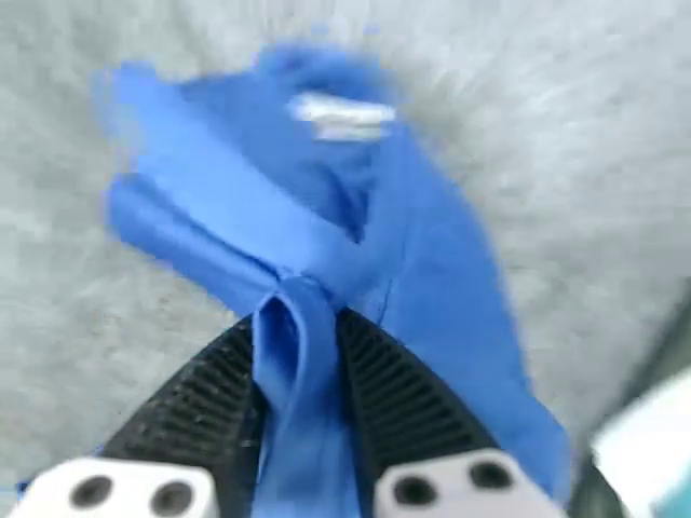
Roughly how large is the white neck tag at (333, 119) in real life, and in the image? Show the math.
Actual size ≈ 3.0 cm
Edge pixels: (291, 112), (381, 127)
Size in pixels = √((381 - 291)² + (127 - 112)²) = 91 px
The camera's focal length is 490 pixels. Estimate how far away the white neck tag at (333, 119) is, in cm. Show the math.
Distance from the camera = focal length · actual size / size in pixels = 490 · 3.0 / 91 = 16.2 cm
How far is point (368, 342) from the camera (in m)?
0.120
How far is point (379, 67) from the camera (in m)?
0.168
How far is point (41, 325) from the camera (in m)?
0.200
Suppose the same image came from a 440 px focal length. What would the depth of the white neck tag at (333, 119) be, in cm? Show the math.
Distance from the camera = focal length · actual size / size in pixels = 440 · 3.0 / 91 = 14.5 cm
